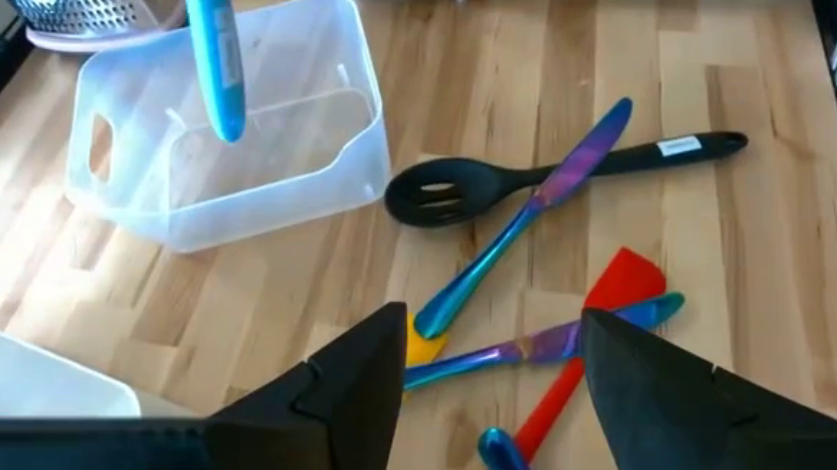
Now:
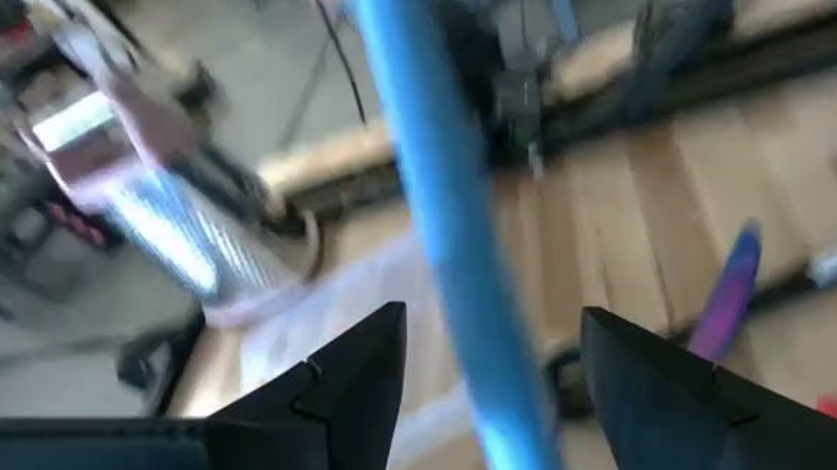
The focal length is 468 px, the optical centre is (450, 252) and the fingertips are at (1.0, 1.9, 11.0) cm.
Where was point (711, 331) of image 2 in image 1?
[564, 179]
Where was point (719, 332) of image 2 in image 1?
[569, 181]
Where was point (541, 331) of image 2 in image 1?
[417, 146]
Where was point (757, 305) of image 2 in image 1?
[603, 173]
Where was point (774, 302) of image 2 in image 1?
[616, 173]
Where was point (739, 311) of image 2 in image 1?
[590, 168]
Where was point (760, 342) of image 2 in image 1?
[596, 198]
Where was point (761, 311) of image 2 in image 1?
[605, 177]
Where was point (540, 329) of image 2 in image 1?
[416, 144]
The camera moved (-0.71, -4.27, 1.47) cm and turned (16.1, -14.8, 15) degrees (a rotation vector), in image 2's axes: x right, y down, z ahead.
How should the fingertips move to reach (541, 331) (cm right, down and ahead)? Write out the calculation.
Match in image 1: (417, 146)
Lens distortion: small
Corrected for the turn = (417, 146) rotated by (-16.1, 14.8, -15) degrees = (529, 274)
Shift in y = 274 − 331 = -57 px
Pixels from centre = 274 − 252 = 22 px
Depth = (focal length × move down − pixels from centre × move ahead) ÷ shift = (468 × (-4.27) − 22 × 1.47) ÷ (-57) = (-1998.36 − 32.34) ÷ (-57) = -2030.7 ÷ (-57) = 35.6 cm
Right of the camera = (x − centre x) × depth ÷ focal length = (541 − 450) × 35.6 ÷ 468 = 6.9 cm
Down from the camera = (y − centre y) × depth ÷ focal length = (331 − 252) × 35.6 ÷ 468 = 6.0 cm
Offset = (right, down, depth) − fingertips = (6.9, 6.0, 35.6) − (1.0, 1.9, 11.0) = (5.9, 4.1, 24.6) cm
Between the fingers? no
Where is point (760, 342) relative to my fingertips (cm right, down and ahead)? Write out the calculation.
Match in image 1: (596, 198)
Lens distortion: small
Corrected for the turn = (596, 198) rotated by (-16.1, 14.8, -15) degrees = (738, 273)
Shift in y = 273 − 342 = -69 px
Pixels from centre = 273 − 252 = 21 px
Depth = (focal length × move down − pixels from centre × move ahead) ÷ shift = (468 × (-4.27) − 21 × 1.47) ÷ (-69) = (-1998.36 − 30.87) ÷ (-69) = -2029.23 ÷ (-69) = 29.4 cm
Right of the camera ≈ 19.7 cm
Down from the camera ≈ 5.7 cm
Offset = (right, down, depth) − fingertips = (19.7, 5.7, 29.4) − (1.0, 1.9, 11.0) = (18.7, 3.8, 18.4) cm
Between the fingers? no
